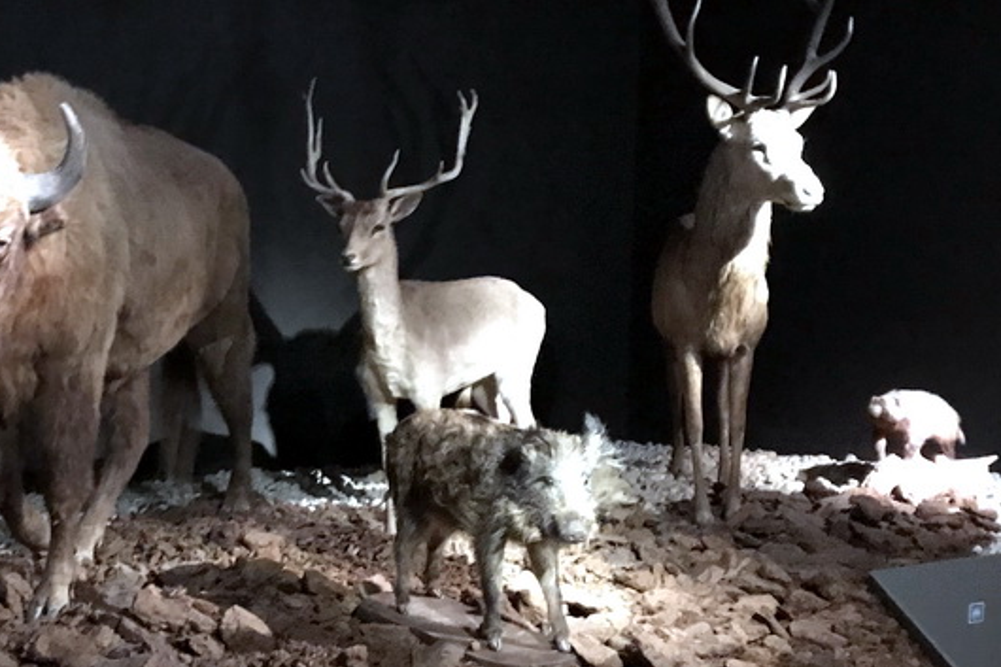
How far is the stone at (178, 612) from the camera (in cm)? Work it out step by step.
Endpoints: (133, 598), (213, 630)
Real size ~ 24.7 cm
Size in pixels = sqrt((213 - 133)**2 + (630 - 598)**2) = 86 px
Focal length ~ 1420 px
Distance = focal length * real size / size in pixels = 1420 * 24.7 / 86 = 407.8 cm
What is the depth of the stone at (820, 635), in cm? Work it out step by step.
Endpoints: (787, 625), (846, 642)
Real size ~ 17.5 cm
Size in pixels = sqrt((846 - 787)**2 + (642 - 625)**2) = 61 px
Distance = focal length * real size / size in pixels = 1420 * 17.5 / 61 = 407.4 cm
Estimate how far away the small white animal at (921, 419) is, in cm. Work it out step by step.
Endpoints: (871, 422), (961, 423)
Real size ~ 38.0 cm
Size in pixels = sqrt((961 - 871)**2 + (423 - 422)**2) = 90 px
Distance = focal length * real size / size in pixels = 1420 * 38.0 / 90 = 599.6 cm
